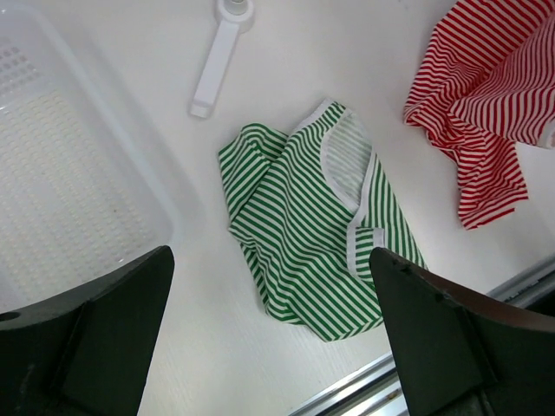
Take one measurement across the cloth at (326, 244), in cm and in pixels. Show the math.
Actual size ≈ 30.7 cm
Edges: (275, 130), (364, 330)
Apparent size = √((364 − 275)² + (330 − 130)²) = 219 px
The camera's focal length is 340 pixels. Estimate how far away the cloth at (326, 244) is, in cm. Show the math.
Distance from the camera = focal length × actual size ÷ apparent size = 340 × 30.7 ÷ 219 = 47.7 cm
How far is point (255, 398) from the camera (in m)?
0.440
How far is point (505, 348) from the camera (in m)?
0.064
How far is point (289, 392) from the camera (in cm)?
44.8
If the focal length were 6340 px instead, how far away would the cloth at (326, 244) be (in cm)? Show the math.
Distance from the camera = focal length × actual size ÷ apparent size = 6340 × 30.7 ÷ 219 = 888.8 cm
